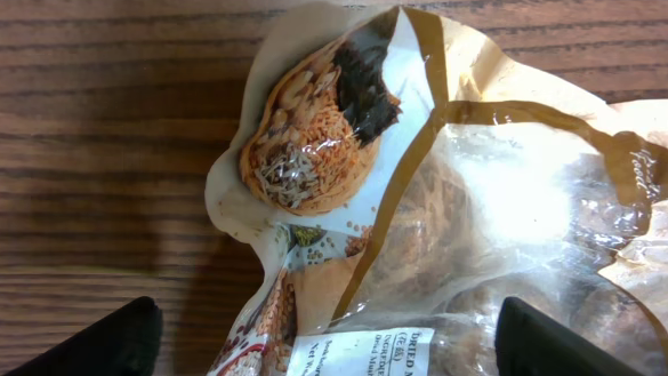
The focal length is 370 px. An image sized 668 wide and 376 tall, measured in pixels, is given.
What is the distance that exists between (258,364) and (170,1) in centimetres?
8.9

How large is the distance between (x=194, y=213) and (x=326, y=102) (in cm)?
5.3

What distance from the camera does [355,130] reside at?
0.261 feet

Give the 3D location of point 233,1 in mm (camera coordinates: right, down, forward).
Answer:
(-25, -47, 92)

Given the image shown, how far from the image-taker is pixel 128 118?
0.312ft

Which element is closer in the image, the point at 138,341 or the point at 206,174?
the point at 138,341

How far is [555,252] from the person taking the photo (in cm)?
11.3

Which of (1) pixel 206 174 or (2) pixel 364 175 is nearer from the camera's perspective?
(2) pixel 364 175

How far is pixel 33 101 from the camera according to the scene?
9.0 centimetres

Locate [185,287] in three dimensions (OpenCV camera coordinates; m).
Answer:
(-0.045, 0.030, 0.111)

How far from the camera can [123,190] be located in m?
0.100

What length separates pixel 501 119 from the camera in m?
0.096

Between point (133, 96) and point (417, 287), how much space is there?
9.0cm

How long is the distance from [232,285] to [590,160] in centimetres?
11.1

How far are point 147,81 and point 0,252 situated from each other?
2.47 inches

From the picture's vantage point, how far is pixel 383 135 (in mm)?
82

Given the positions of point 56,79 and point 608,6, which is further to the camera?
point 608,6

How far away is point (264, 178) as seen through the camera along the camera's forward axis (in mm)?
79

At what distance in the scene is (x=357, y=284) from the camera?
0.092 m

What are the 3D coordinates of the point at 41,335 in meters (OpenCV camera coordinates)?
(-0.087, 0.044, 0.107)

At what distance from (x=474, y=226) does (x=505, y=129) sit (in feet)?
0.090
